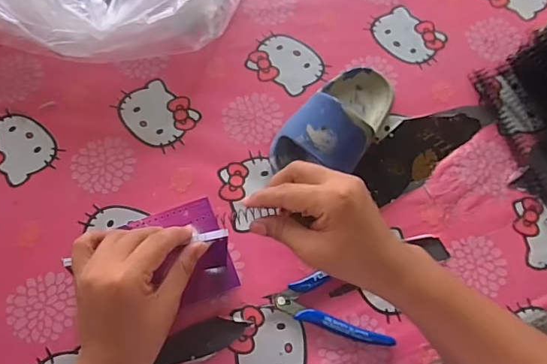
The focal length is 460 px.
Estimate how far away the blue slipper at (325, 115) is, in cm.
48.0
